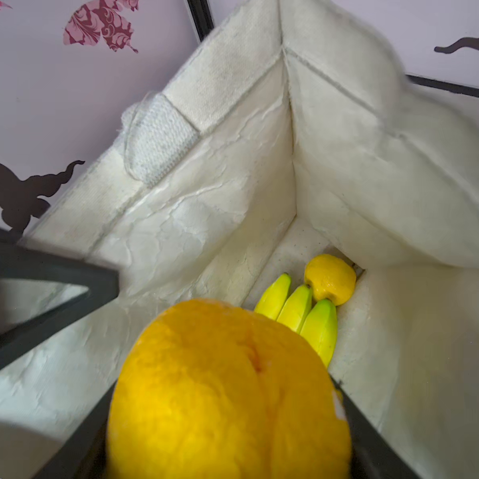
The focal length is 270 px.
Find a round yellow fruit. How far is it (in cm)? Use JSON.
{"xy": [256, 431], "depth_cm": 5.8}
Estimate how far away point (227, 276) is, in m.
0.286
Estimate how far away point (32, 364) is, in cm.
15.1
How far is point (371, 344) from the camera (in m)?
0.262
